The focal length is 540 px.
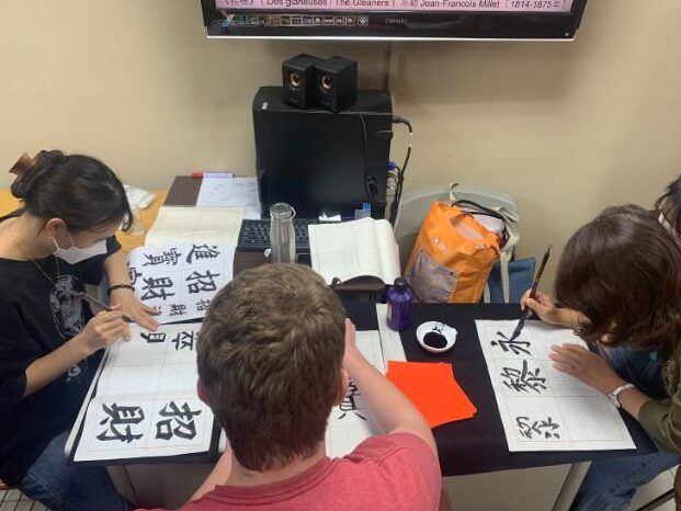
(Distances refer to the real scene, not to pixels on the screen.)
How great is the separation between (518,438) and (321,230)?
80cm

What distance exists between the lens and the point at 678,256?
1024 mm

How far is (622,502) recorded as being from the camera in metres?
1.38

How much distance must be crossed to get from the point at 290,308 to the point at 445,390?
1.87ft

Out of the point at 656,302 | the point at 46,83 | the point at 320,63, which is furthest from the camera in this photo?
the point at 46,83

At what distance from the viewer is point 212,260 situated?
4.90 feet

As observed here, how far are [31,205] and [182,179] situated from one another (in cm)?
83

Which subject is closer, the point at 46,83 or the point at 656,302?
the point at 656,302

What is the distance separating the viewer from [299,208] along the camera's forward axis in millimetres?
1755

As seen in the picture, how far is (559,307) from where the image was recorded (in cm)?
120

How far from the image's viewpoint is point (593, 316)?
3.56 feet

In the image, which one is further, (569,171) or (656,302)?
(569,171)

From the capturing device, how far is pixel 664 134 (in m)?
1.97

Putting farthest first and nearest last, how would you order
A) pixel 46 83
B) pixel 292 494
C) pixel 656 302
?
pixel 46 83 → pixel 656 302 → pixel 292 494

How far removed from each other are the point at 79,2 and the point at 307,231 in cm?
97

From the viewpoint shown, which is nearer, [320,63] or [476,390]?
[476,390]

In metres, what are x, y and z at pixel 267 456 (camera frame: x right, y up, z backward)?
(-0.10, -0.27, -0.72)

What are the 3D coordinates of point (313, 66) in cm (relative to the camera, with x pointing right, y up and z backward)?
(-8, 52, -151)

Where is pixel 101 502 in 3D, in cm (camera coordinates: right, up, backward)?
(-55, -57, -126)

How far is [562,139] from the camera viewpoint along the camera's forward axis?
198 centimetres

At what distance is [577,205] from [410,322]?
47.3 inches

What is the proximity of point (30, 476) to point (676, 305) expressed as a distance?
141cm

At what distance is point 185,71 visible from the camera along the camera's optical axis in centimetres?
180
